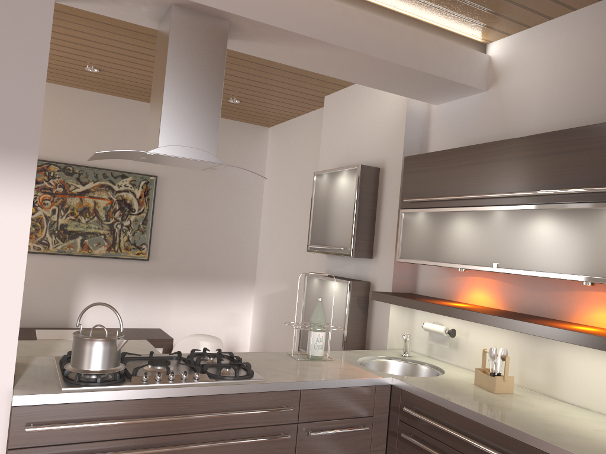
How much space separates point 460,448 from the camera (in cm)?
209

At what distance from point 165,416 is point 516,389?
1.60 meters

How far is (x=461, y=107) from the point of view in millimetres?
3053

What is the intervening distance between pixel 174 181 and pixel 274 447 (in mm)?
3318

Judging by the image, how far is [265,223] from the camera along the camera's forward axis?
17.5 feet

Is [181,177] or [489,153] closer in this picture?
[489,153]

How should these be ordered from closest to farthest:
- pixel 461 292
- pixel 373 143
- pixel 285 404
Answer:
pixel 285 404 → pixel 461 292 → pixel 373 143

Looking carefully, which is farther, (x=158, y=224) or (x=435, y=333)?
(x=158, y=224)

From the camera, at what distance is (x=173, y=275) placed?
5.03m

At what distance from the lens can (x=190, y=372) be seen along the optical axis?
7.29 feet

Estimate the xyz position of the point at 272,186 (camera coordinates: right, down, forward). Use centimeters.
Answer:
(-31, -41, 528)

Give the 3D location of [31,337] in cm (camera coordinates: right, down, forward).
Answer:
(-209, 85, 403)

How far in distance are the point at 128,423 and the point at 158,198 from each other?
329 cm

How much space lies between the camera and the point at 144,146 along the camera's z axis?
489 cm

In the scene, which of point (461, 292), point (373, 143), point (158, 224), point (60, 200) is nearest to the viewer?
point (461, 292)

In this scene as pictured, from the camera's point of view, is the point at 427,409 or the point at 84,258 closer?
the point at 427,409

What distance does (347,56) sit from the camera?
8.39 ft

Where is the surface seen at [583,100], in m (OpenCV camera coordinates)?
(1.27, -0.57, 2.38)

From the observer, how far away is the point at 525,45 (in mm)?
2688

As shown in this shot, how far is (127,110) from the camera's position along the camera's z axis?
4.82 metres

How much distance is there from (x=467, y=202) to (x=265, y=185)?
3.17 m

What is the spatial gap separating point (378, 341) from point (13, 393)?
2.10 m

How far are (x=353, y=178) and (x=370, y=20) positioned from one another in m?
1.13
